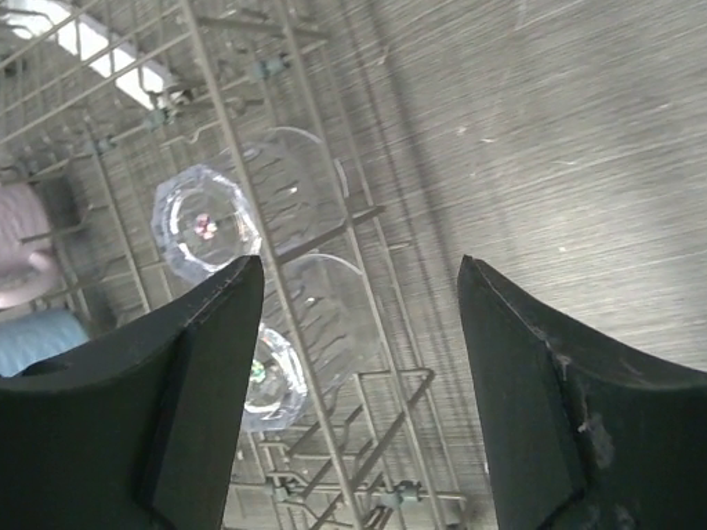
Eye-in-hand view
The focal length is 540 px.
Does the right side of the frame lie nearer to the rack at (206, 54) than the left side does?
no
Stitching this image onto the right end of a panorama, would the rack at (206, 54) sit nearer the stitch line than the far edge?
yes
